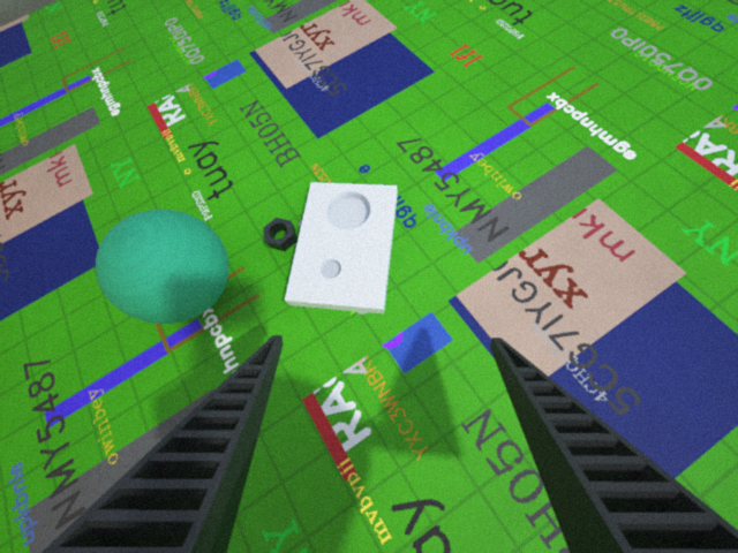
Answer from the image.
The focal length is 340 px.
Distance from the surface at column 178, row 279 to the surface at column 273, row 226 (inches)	3 inches
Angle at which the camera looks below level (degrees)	67 deg
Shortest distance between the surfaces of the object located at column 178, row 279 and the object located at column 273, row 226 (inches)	1 inch
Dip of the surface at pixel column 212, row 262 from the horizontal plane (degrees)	78 deg
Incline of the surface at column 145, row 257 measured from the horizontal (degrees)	24 deg
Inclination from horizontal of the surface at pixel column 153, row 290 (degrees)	51 deg
